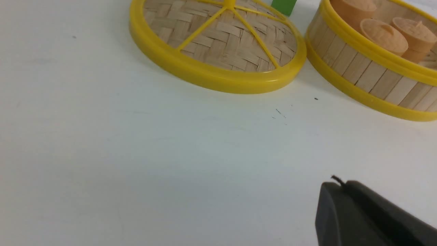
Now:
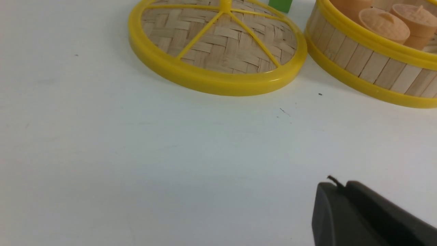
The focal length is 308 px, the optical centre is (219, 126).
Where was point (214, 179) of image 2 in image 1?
[206, 174]
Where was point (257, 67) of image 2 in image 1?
[256, 66]
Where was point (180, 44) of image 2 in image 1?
[181, 36]
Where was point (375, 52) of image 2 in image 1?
[373, 62]
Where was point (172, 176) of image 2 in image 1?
[165, 167]
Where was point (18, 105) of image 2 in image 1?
[10, 83]
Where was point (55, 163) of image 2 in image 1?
[45, 144]
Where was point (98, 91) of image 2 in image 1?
[94, 75]
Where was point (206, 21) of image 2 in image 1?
[209, 15]
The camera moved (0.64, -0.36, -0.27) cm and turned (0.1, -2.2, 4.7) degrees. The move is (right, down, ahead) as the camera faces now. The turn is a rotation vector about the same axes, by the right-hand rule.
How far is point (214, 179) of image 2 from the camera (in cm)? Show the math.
Match in image 1: (206, 174)
Lens distortion: small
With the camera's turn undone = (206, 174) rotated by (-0.1, 2.2, -4.7) degrees = (222, 175)
Shift in x = 222 - 214 = 8 px, too small to triangulate
Depth ≈ 24.5 cm
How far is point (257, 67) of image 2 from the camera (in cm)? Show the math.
Match in image 1: (256, 66)
Lens distortion: small
With the camera's turn undone = (256, 66) rotated by (-0.1, 2.2, -4.7) degrees = (263, 63)
Shift in x = 263 - 257 = 6 px, too small to triangulate
Depth ≈ 33.8 cm
